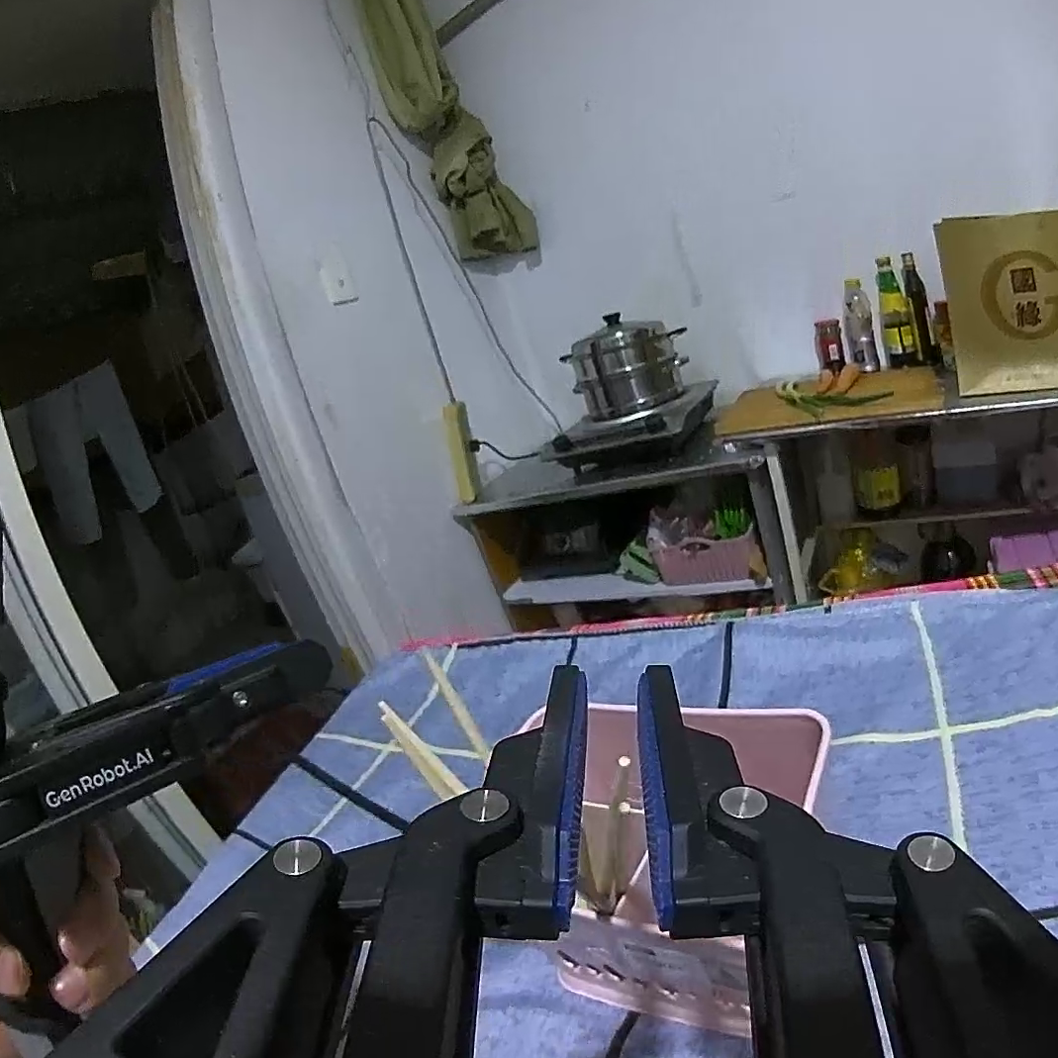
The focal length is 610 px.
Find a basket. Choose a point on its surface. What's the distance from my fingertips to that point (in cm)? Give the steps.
Where the fingertips would meet: at (611, 700), depth: about 12.9 cm
Basket: at (690, 562), depth: about 126.0 cm
Forward = object depth - fingertip depth = 126.0 - 12.9 = 113.1 cm
Right of the fingertips: about 17.3 cm
Down from the fingertips: about 2.5 cm
Straight-line distance = sqrt(forward^2 + right^2 + down^2) = sqrt(113.1^2 + 17.3^2 + 2.5^2) = 114.4 cm
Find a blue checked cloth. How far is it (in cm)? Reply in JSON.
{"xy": [993, 719], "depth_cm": 34.1}
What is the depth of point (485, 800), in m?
0.078
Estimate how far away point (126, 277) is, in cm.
206.0
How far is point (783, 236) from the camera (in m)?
1.308
